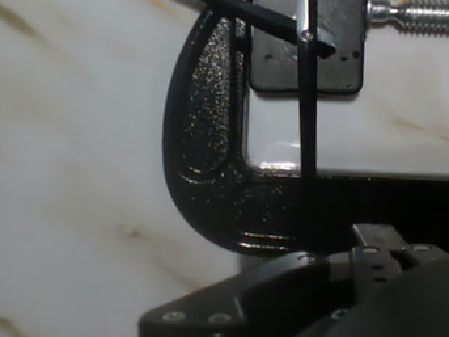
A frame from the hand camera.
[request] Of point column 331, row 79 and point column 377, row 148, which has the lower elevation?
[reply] Point column 377, row 148.
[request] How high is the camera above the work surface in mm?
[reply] 310 millimetres.
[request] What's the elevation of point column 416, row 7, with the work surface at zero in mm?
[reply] 18 millimetres.
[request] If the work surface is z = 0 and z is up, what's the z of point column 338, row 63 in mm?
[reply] 26 millimetres.
